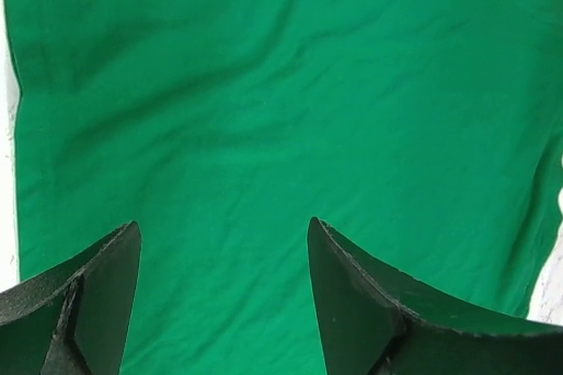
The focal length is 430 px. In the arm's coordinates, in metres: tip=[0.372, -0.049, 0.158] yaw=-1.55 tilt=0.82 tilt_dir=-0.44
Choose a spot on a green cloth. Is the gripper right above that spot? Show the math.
Green cloth: at (236, 76)
Spot straight below the gripper: (127, 173)
Error right in the picture: about 0.078 m
Error up in the picture: about 0.063 m
Picture right, in the arm's axes = (cos(yaw), sin(yaw)) = (cos(-1.55), sin(-1.55)) = (0.021, -1.000)
Picture up, in the arm's axes = (-sin(yaw), cos(yaw)) = (1.000, 0.021)
Move = error right * picture right + error up * picture up = 0.078 * (0.021, -1.000) + 0.063 * (1.000, 0.021) = (0.065, -0.077) m
Goal = tip + move = (0.372, -0.049) + (0.065, -0.077) = (0.437, -0.126) m
Length of the move = sqrt(0.065^2 + (-0.077)^2) = 0.101 m
Lined up (within 0.02 m)? 0.101 >= 0.02, so no
